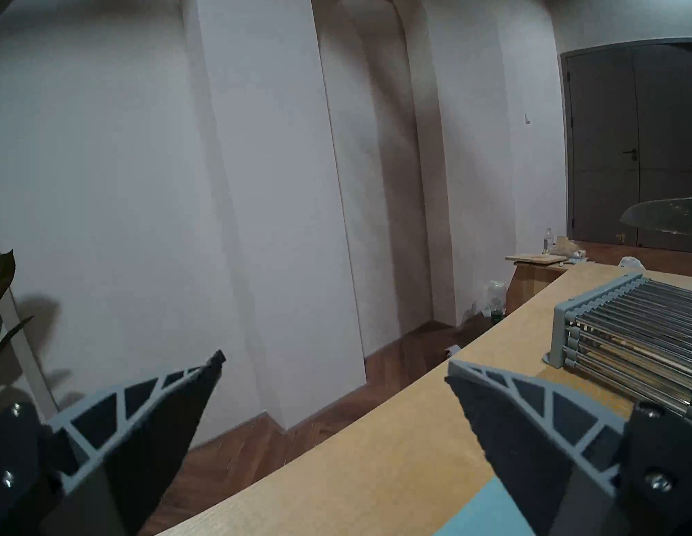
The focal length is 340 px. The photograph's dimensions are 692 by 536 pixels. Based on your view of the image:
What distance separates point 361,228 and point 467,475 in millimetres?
1613

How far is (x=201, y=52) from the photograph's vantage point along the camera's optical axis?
1084 millimetres

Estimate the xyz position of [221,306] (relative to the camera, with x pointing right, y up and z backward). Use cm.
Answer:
(-54.1, -16.5, -141.9)

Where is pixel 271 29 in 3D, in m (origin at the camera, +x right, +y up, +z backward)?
(-0.286, 0.930, -1.204)

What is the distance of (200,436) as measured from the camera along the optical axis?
4.677ft

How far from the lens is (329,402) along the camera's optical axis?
1.604 metres

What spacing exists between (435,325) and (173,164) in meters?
1.858

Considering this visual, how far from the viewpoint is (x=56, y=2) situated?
0.855m

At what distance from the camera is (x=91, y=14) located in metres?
0.951

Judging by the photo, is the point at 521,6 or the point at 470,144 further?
the point at 521,6

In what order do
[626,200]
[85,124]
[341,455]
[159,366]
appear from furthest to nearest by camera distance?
[626,200], [159,366], [85,124], [341,455]

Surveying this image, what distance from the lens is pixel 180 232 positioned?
127.9cm

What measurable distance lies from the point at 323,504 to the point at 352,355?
4.556ft

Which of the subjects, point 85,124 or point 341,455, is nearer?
point 341,455

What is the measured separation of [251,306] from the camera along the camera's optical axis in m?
1.331

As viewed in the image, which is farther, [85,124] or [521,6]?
[521,6]

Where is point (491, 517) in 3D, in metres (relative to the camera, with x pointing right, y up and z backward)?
(0.124, -0.211, -0.250)

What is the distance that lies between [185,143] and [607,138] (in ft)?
13.223

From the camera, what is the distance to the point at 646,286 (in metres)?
0.438

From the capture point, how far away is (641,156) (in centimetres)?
294.3

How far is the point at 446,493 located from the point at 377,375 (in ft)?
5.284

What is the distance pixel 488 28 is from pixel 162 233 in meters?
2.472

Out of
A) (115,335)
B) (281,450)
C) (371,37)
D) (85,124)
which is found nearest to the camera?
(85,124)
